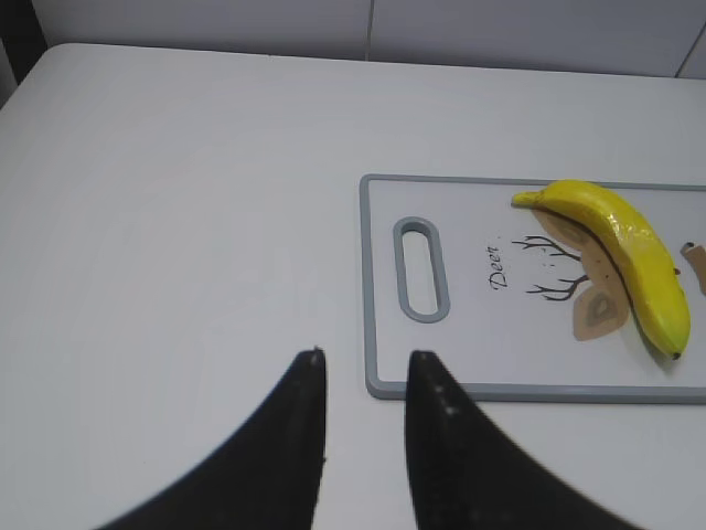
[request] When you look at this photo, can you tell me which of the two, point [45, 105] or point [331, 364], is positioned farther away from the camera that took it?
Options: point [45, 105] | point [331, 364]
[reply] point [45, 105]
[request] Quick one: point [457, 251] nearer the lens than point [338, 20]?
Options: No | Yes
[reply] Yes
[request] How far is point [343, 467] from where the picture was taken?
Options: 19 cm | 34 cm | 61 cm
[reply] 34 cm
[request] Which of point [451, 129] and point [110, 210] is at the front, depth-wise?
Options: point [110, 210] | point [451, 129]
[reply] point [110, 210]
